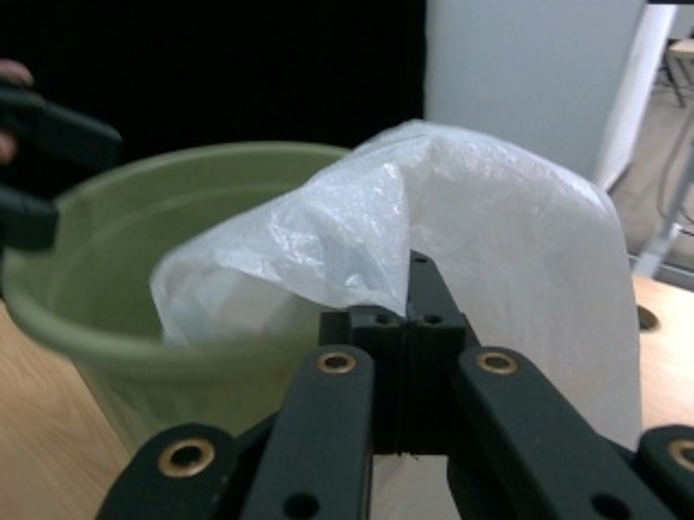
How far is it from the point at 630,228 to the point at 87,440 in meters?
2.017

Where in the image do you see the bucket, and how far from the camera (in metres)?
(92, 315), 0.273 metres

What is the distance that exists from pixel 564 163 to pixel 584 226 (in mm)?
1807

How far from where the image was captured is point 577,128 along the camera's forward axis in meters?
1.700

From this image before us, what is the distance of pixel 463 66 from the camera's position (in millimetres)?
1826

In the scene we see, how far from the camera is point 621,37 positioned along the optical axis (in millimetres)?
1510

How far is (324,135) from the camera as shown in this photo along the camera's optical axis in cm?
172.7

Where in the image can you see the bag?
(506, 237)

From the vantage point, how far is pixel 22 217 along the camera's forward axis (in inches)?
7.12

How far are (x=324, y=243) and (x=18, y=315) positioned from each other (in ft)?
0.452

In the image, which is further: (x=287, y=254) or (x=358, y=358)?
(x=287, y=254)

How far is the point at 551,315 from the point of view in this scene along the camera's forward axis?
15.9cm

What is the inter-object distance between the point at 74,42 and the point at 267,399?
1267 mm

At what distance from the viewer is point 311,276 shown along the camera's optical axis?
112mm

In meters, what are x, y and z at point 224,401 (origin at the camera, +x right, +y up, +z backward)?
(-0.045, -0.052, -0.173)

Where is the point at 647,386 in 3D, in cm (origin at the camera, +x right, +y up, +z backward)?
(25.6, -10.8, -39.9)

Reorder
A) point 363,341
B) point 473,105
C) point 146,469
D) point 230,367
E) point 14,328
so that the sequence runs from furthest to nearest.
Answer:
point 473,105 → point 14,328 → point 230,367 → point 363,341 → point 146,469

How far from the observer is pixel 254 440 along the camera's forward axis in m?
0.062

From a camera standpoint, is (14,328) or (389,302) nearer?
(389,302)
